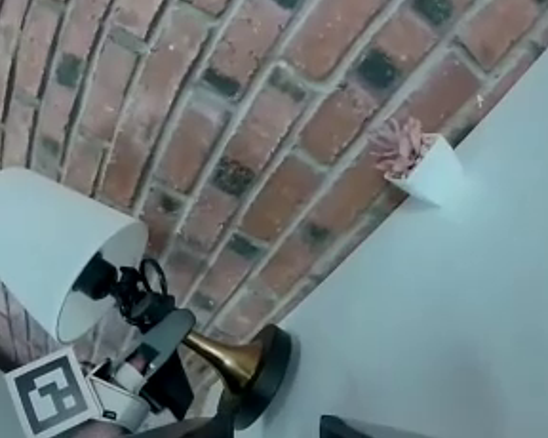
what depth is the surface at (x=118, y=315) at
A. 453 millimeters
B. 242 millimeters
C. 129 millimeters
A. 453 millimeters
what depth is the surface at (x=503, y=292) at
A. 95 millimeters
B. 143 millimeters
B. 143 millimeters
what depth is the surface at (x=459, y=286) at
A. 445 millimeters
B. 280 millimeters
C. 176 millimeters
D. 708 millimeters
C. 176 millimeters
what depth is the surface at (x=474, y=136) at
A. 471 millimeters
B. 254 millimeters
B. 254 millimeters
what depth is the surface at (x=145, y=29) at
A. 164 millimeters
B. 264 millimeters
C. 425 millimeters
B. 264 millimeters
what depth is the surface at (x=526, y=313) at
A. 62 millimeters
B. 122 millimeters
B. 122 millimeters
